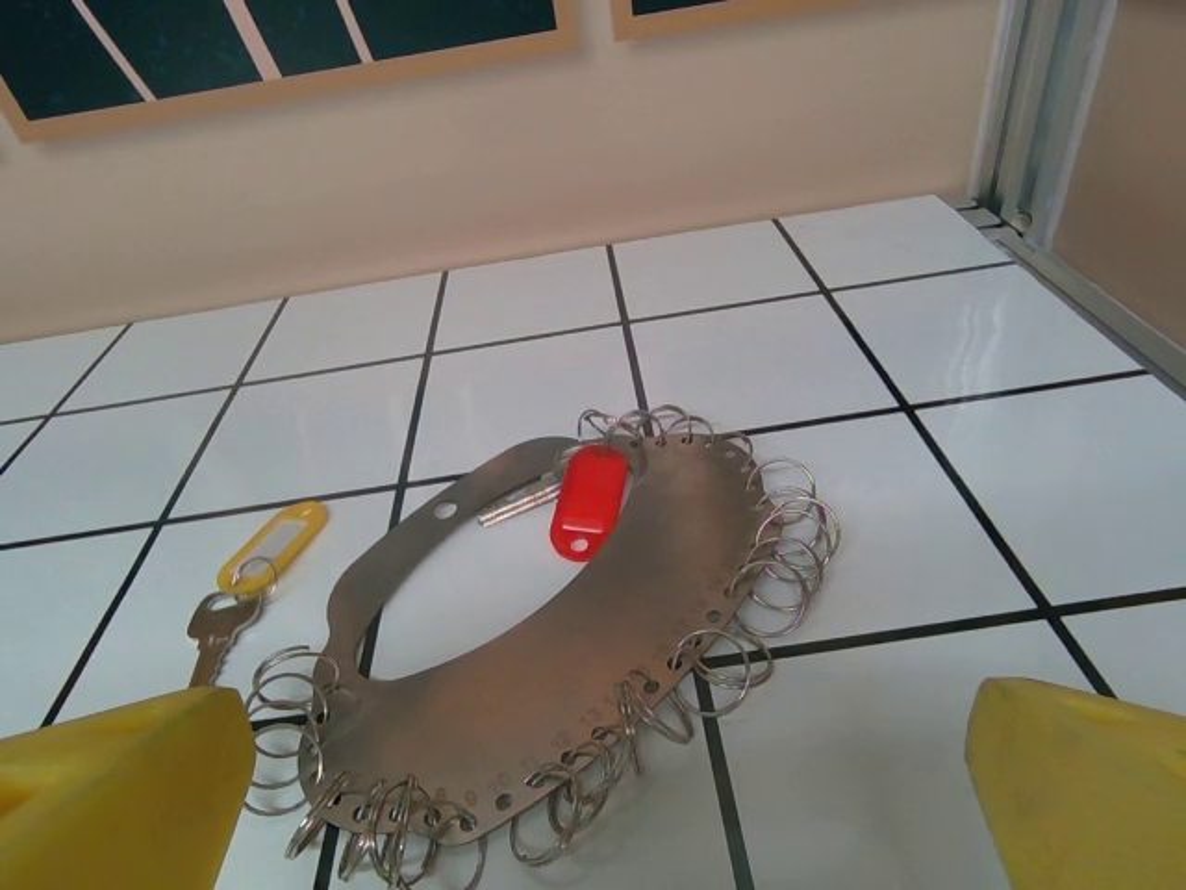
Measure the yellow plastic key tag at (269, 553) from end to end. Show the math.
Physical span ≈ 4.6 cm
Opposite edges: (230, 592), (320, 503)
Span in the image = sqrt((320 - 230)^2 + (592 - 503)^2) = 127 px
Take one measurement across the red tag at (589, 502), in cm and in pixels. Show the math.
Physical span ≈ 2.2 cm
Opposite edges: (561, 495), (620, 510)
Span in the image = sqrt((620 - 561)^2 + (510 - 495)^2) = 61 px
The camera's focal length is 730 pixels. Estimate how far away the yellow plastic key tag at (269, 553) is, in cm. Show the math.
Depth = focal length * physical span / span in the image = 730 * 4.6 / 127 = 26.4 cm
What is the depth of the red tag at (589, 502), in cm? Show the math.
Depth = focal length * physical span / span in the image = 730 * 2.2 / 61 = 26.3 cm
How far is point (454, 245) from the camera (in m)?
0.474
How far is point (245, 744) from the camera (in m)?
0.093
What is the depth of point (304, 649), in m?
0.231
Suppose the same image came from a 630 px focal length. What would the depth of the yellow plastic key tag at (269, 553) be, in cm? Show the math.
Depth = focal length * physical span / span in the image = 630 * 4.6 / 127 = 22.8 cm
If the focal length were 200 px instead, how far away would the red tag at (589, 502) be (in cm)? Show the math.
Depth = focal length * physical span / span in the image = 200 * 2.2 / 61 = 7.2 cm
